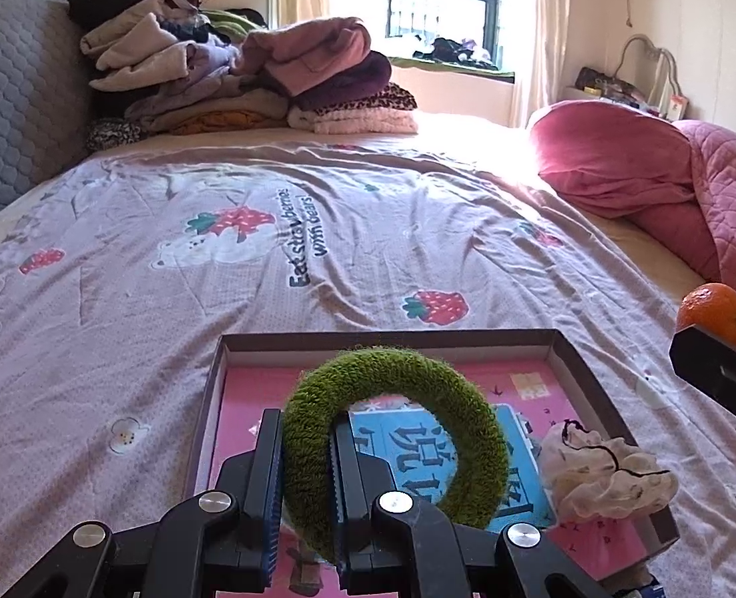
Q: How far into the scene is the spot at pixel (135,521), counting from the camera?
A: 0.192 metres.
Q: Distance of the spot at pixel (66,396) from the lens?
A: 0.253 metres.
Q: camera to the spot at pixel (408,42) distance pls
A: 2.586 metres.
